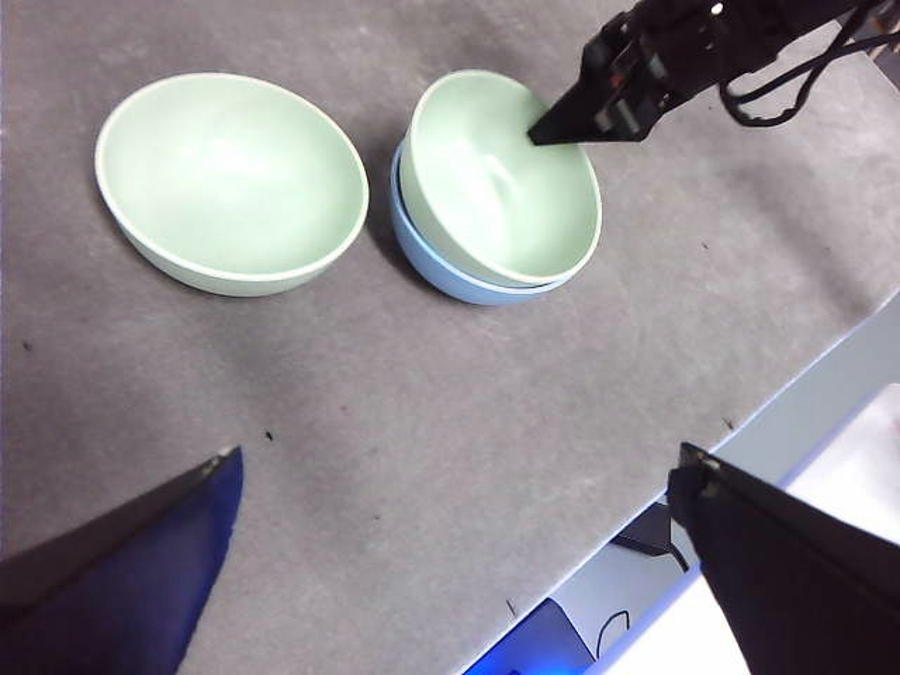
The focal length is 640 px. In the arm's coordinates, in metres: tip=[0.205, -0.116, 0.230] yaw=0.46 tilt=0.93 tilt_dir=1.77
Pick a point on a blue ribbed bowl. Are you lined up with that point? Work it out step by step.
Blue ribbed bowl: pixel (423, 243)
Going straight down, the gripper lands at: (311, 628)
Offset right in the image ≈ 0.034 m
Offset up in the image ≈ 0.196 m
Image right, in the arm's axes = (cos(yaw), sin(yaw)) = (cos(0.46), sin(0.46)) = (0.896, 0.444)
Image up, in the arm's axes = (-sin(yaw), cos(yaw)) = (-0.444, 0.896)
Move = offset right * image right + offset up * image up = 0.034 * (0.896, 0.444) + 0.196 * (-0.444, 0.896) = (-0.057, 0.191) m
New position = tip + move = (0.205, -0.116) + (-0.057, 0.191) = (0.148, 0.075) m
Length of the move = sqrt((-0.057)^2 + 0.191^2) = 0.199 m
Lined up (within 0.02 m)? 0.199 >= 0.02, so no
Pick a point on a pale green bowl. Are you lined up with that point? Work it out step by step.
Pale green bowl: pixel (499, 175)
Going straight down, the gripper lands at: (311, 628)
Offset right in the image ≈ 0.094 m
Offset up in the image ≈ 0.291 m
Image right, in the arm's axes = (cos(yaw), sin(yaw)) = (cos(0.46), sin(0.46)) = (0.896, 0.444)
Image up, in the arm's axes = (-sin(yaw), cos(yaw)) = (-0.444, 0.896)
Move = offset right * image right + offset up * image up = 0.094 * (0.896, 0.444) + 0.291 * (-0.444, 0.896) = (-0.045, 0.302) m
New position = tip + move = (0.205, -0.116) + (-0.045, 0.302) = (0.160, 0.186) m
Length of the move = sqrt((-0.045)^2 + 0.302^2) = 0.305 m
Lined up (within 0.02 m)? 0.305 >= 0.02, so no
